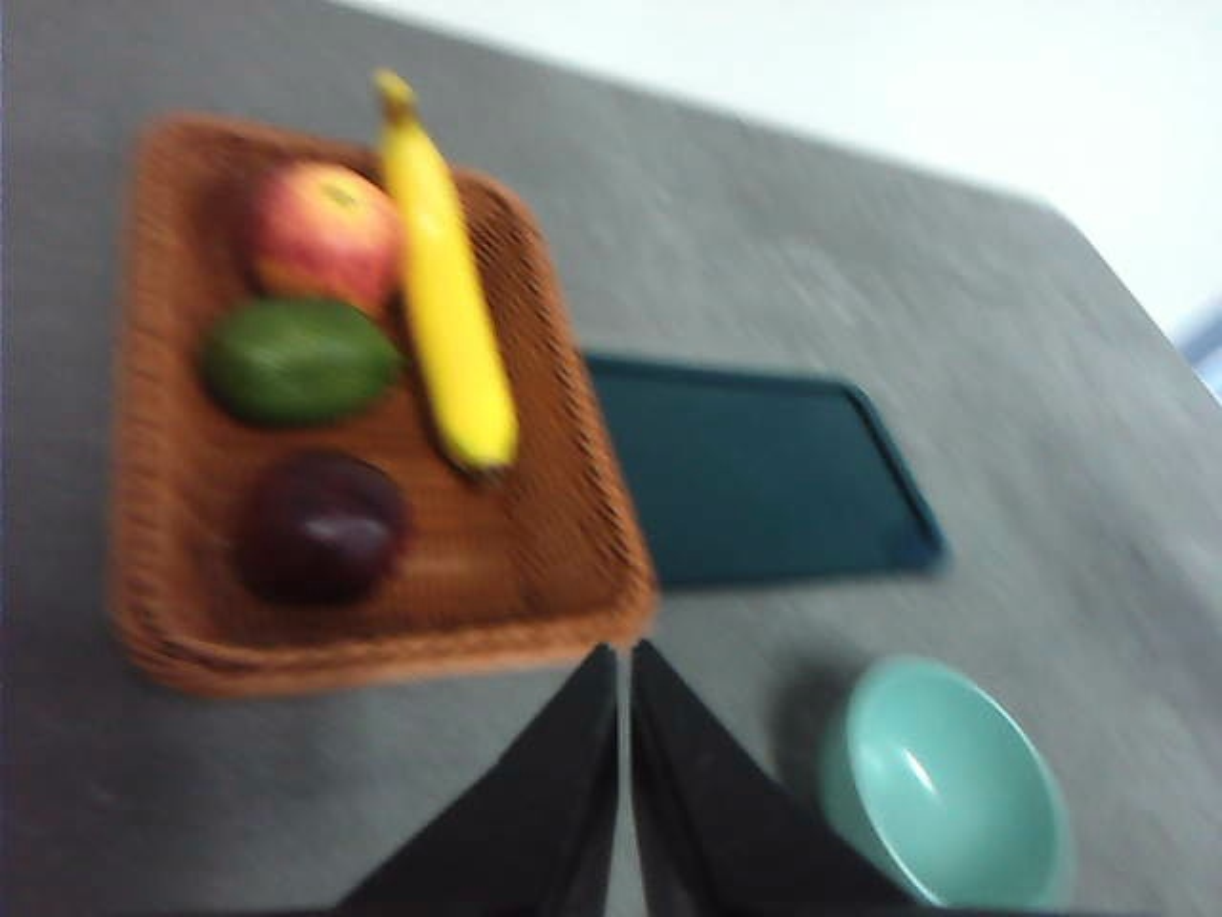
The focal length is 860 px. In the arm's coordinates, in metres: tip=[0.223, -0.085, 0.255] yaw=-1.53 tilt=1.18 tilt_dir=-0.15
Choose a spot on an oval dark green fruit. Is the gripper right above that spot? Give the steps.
Oval dark green fruit: at (298, 362)
Going straight down, the gripper lands: below the picture
Error right in the picture ≈ -0.075 m
Error up in the picture ≈ 0.215 m
Picture right, in the arm's axes = (cos(yaw), sin(yaw)) = (cos(-1.53), sin(-1.53)) = (0.041, -0.999)
Picture up, in the arm's axes = (-sin(yaw), cos(yaw)) = (0.999, 0.041)
Move = error right × picture right + error up × picture up = -0.075 × (0.041, -0.999) + 0.215 × (0.999, 0.041) = (0.212, 0.084) m
New position = tip + move = (0.223, -0.085) + (0.212, 0.084) = (0.435, -0.001) m
Distance to move = √(0.212² + 0.084²) = 0.228 m
Lined up (within 0.02 m)? 0.228 ≥ 0.02, so no
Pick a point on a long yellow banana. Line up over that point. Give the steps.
Long yellow banana: at (443, 289)
Going straight down, the gripper lands: below the picture
Error right in the picture ≈ -0.027 m
Error up in the picture ≈ 0.293 m
Picture right, in the arm's axes = (cos(yaw), sin(yaw)) = (cos(-1.53), sin(-1.53)) = (0.041, -0.999)
Picture up, in the arm's axes = (-sin(yaw), cos(yaw)) = (0.999, 0.041)
Move = error right × picture right + error up × picture up = -0.027 × (0.041, -0.999) + 0.293 × (0.999, 0.041) = (0.292, 0.039) m
New position = tip + move = (0.223, -0.085) + (0.292, 0.039) = (0.515, -0.046) m
Distance to move = √(0.292² + 0.039²) = 0.295 m
Already lined up (within 0.02 m)? 0.295 ≥ 0.02, so no
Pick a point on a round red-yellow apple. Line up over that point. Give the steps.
Round red-yellow apple: at (319, 226)
Going straight down, the gripper lands: below the picture
Error right in the picture ≈ -0.087 m
Error up in the picture ≈ 0.281 m
Picture right, in the arm's axes = (cos(yaw), sin(yaw)) = (cos(-1.53), sin(-1.53)) = (0.041, -0.999)
Picture up, in the arm's axes = (-sin(yaw), cos(yaw)) = (0.999, 0.041)
Move = error right × picture right + error up × picture up = -0.087 × (0.041, -0.999) + 0.281 × (0.999, 0.041) = (0.277, 0.098) m
New position = tip + move = (0.223, -0.085) + (0.277, 0.098) = (0.500, 0.013) m
Distance to move = √(0.277² + 0.098²) = 0.294 m
Already lined up (within 0.02 m)? 0.294 ≥ 0.02, so no
